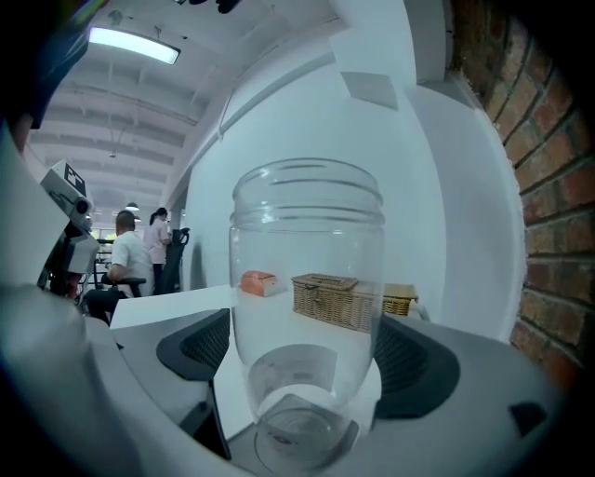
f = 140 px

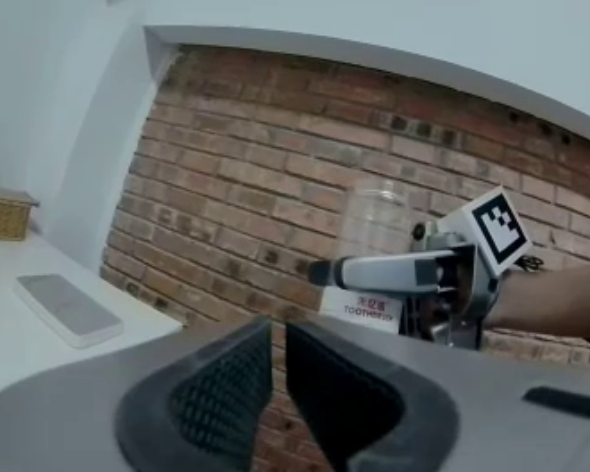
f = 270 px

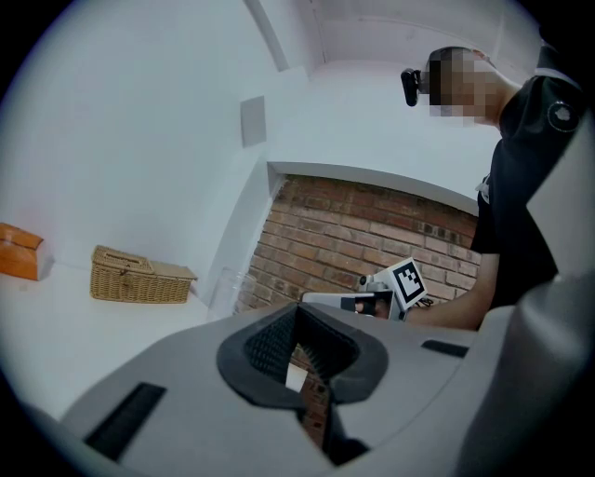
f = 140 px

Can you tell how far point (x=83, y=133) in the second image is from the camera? approx. 527 mm
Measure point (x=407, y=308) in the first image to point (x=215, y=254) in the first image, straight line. approx. 1147 mm
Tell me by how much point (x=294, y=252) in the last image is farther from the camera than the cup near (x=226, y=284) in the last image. approx. 368 mm
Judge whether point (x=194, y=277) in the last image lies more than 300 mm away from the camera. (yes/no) yes
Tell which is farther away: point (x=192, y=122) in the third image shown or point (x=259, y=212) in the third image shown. point (x=259, y=212) in the third image shown
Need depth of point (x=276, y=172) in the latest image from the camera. approx. 660 mm
